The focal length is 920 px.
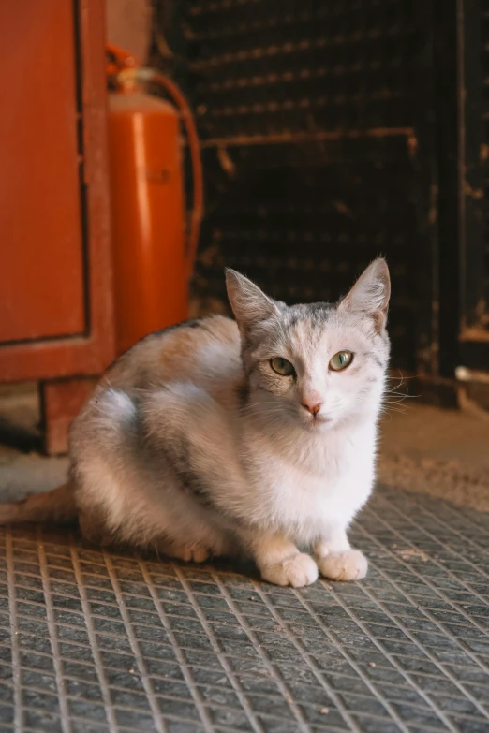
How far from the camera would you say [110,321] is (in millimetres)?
2580

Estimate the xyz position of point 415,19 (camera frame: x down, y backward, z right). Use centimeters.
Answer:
(-109, -290, 54)

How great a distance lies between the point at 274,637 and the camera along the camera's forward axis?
4.72 ft

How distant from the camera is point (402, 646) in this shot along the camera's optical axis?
1.41 m

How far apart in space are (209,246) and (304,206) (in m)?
0.52

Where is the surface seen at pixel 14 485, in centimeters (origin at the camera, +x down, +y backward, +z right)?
(29, -225, -56)

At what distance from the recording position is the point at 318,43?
3145 millimetres

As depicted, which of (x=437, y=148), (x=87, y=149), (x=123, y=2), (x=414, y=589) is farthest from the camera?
(x=123, y=2)

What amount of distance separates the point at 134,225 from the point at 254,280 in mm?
588

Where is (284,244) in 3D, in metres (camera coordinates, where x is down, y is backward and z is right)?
(-0.45, -3.41, 0.15)

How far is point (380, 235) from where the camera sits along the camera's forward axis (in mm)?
3139

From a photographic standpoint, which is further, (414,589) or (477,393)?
(477,393)

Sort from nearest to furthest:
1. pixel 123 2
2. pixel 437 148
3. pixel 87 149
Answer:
pixel 87 149 → pixel 437 148 → pixel 123 2

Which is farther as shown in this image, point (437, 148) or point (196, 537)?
point (437, 148)

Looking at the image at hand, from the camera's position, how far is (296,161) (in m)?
3.31

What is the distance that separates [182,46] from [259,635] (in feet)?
9.02

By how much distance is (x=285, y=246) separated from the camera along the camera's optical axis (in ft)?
11.2

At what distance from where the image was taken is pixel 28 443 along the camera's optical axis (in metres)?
2.66

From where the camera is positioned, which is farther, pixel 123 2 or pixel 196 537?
pixel 123 2

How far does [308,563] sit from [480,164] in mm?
1681

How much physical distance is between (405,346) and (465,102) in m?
0.82

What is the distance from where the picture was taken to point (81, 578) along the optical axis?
1679 mm

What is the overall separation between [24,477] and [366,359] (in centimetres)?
110
